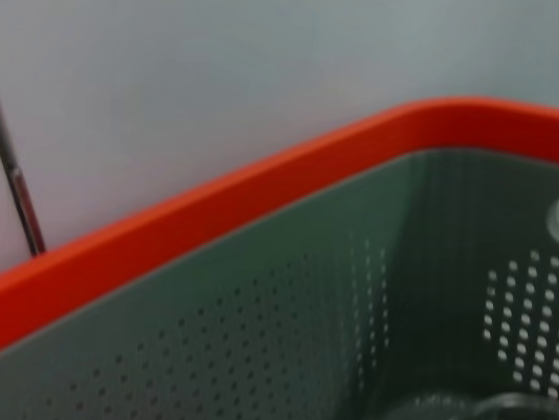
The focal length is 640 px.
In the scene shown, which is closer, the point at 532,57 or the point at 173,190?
the point at 173,190

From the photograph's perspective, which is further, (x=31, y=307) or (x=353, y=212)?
(x=353, y=212)

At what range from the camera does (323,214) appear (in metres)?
0.309

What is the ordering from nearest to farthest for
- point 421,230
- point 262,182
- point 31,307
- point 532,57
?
point 31,307
point 262,182
point 421,230
point 532,57

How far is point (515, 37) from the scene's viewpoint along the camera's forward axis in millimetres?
409

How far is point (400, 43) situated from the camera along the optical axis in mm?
343

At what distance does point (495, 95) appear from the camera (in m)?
0.417

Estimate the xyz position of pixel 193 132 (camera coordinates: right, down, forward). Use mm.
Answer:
(-39, -35, 285)

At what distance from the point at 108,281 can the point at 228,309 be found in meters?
0.064

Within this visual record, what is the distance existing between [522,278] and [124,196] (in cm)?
20.6

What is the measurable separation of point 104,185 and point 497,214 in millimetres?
195

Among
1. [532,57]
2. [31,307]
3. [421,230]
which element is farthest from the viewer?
[532,57]

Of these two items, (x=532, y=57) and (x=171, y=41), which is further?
(x=532, y=57)

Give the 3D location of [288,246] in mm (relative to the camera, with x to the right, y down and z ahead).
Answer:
(4, 17, 301)

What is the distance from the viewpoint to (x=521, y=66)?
425mm

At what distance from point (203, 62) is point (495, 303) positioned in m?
0.203

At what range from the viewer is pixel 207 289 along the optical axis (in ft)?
0.910

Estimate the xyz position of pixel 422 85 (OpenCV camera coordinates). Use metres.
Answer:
(0.082, -0.071, 0.366)

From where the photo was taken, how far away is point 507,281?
0.341 metres

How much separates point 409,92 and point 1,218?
0.741 feet

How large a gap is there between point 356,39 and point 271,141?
0.068m

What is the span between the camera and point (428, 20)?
35.1 cm

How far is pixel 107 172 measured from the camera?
0.876ft
